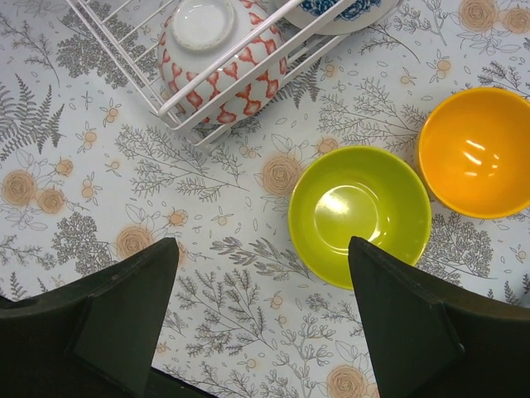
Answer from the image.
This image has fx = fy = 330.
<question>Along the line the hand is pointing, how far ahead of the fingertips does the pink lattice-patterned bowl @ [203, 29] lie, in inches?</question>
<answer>~6.8 in</answer>
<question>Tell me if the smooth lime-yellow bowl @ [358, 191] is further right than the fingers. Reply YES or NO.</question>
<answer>YES</answer>
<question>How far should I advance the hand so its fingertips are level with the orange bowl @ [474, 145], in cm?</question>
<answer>~15.7 cm</answer>
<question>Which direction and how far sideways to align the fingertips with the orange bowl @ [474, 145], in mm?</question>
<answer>Right: 198 mm</answer>
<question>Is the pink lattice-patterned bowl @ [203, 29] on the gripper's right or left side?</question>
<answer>Left</answer>
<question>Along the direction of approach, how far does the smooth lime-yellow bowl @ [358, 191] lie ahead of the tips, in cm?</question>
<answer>~11.9 cm</answer>
